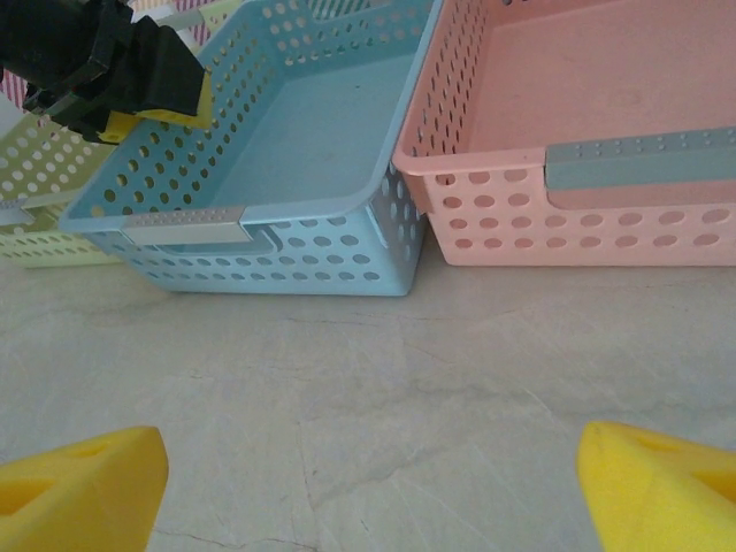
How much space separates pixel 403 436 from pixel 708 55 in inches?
11.85

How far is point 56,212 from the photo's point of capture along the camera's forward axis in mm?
312

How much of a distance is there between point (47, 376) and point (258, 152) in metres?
0.238

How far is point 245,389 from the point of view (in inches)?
9.91

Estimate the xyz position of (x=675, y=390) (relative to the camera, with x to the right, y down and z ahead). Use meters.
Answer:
(0.125, 0.045, 0.179)

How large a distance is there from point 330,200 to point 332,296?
0.095 metres

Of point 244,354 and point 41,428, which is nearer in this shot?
point 244,354

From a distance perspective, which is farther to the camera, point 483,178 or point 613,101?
point 613,101

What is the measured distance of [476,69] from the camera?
0.334 meters

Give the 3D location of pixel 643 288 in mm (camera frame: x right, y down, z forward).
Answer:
(131, 5, 209)

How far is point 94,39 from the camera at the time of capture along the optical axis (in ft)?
0.796

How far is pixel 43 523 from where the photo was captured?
0.200ft

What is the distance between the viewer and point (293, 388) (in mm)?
241

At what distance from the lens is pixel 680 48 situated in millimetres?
294

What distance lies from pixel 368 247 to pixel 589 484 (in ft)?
0.468

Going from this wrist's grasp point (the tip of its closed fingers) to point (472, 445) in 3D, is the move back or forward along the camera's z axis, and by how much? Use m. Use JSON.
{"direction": "forward", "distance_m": 0.100}

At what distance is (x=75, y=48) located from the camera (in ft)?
0.812

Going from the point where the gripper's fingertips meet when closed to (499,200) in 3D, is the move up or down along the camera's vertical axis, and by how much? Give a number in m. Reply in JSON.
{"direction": "up", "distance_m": 0.068}

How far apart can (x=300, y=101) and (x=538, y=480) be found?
14.81 inches

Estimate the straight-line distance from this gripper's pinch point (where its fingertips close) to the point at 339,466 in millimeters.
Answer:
126

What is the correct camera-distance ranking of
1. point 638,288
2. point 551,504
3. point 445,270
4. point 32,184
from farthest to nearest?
point 32,184 → point 445,270 → point 638,288 → point 551,504

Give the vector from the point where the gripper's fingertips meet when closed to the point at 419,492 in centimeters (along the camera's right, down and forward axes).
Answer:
(2.2, 5.5, 9.6)

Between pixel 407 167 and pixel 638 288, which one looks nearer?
pixel 407 167

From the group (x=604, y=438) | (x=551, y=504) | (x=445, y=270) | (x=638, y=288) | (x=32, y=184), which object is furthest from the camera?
(x=32, y=184)

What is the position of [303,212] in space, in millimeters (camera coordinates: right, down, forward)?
(-25, -28, 191)

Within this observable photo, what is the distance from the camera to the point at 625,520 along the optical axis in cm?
7.8

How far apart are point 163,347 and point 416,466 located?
7.34 inches
